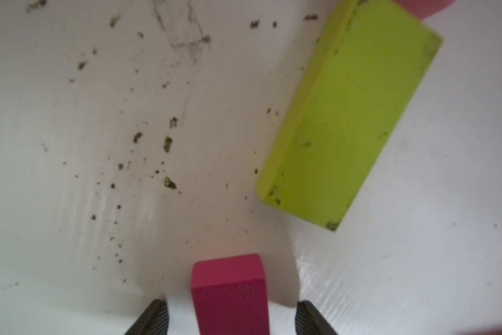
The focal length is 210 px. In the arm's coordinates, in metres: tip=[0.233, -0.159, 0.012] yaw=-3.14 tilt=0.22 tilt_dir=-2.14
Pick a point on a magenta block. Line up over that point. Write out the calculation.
Magenta block: at (230, 315)
Where the gripper would land: (233, 311)
Gap right in the picture ≈ -0.003 m
Gap up in the picture ≈ 0.012 m
Picture right, in the arm's axes = (cos(yaw), sin(yaw)) = (cos(-3.14), sin(-3.14)) = (-1.000, -0.002)
Picture up, in the arm's axes = (-sin(yaw), cos(yaw)) = (0.002, -1.000)
Move = gap right · picture right + gap up · picture up = -0.003 · (-1.000, -0.002) + 0.012 · (0.002, -1.000) = (0.003, -0.012) m
Target = tip + move = (0.233, -0.159) + (0.003, -0.012) = (0.236, -0.171) m
Distance to move = √(0.003² + (-0.012)²) = 0.012 m
Already lined up (within 0.02 m)? 0.012 < 0.02, so yes
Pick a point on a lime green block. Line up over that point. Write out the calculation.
Lime green block: at (348, 115)
Where the gripper would land: (233, 311)
Gap right in the picture ≈ 0.033 m
Gap up in the picture ≈ 0.078 m
Picture right, in the arm's axes = (cos(yaw), sin(yaw)) = (cos(-3.14), sin(-3.14)) = (-1.000, -0.002)
Picture up, in the arm's axes = (-sin(yaw), cos(yaw)) = (0.002, -1.000)
Move = gap right · picture right + gap up · picture up = 0.033 · (-1.000, -0.002) + 0.078 · (0.002, -1.000) = (-0.033, -0.078) m
Target = tip + move = (0.233, -0.159) + (-0.033, -0.078) = (0.200, -0.237) m
Distance to move = √((-0.033)² + (-0.078)²) = 0.085 m
Already lined up (within 0.02 m)? 0.085 ≥ 0.02, so no
